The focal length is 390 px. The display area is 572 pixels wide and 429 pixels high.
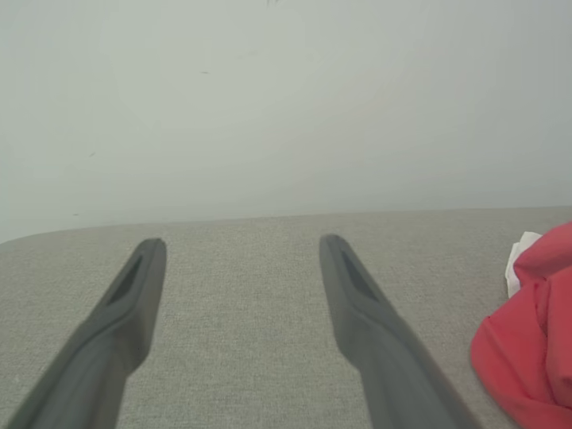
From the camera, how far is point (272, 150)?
63.8 centimetres

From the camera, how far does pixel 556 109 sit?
626 mm

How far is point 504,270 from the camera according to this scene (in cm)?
35.8

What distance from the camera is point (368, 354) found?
7.6 cm

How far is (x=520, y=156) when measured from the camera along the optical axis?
2.153ft

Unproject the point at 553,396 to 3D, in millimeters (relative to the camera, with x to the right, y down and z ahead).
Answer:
(140, 95, 207)

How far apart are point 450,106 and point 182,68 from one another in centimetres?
41.5

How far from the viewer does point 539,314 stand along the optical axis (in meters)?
0.238

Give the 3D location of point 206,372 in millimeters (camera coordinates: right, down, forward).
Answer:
(-55, 109, 262)

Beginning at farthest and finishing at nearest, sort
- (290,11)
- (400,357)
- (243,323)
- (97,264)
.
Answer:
1. (290,11)
2. (97,264)
3. (243,323)
4. (400,357)

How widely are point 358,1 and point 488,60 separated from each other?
0.703 feet

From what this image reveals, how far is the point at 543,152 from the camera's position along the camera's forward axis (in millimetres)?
654

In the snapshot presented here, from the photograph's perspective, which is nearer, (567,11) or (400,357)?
(400,357)

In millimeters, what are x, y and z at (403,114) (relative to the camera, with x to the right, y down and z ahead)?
(180, -157, 622)

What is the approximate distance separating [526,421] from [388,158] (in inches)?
19.05

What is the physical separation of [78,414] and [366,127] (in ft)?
2.019

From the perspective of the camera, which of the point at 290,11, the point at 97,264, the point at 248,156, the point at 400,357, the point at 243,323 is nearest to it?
the point at 400,357

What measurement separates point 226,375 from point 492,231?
32.6cm

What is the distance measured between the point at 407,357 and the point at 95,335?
0.188 feet

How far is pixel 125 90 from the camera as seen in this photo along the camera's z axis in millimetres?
591

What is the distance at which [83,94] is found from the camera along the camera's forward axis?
592 millimetres

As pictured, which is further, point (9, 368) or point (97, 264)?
point (97, 264)

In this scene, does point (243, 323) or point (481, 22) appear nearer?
point (243, 323)
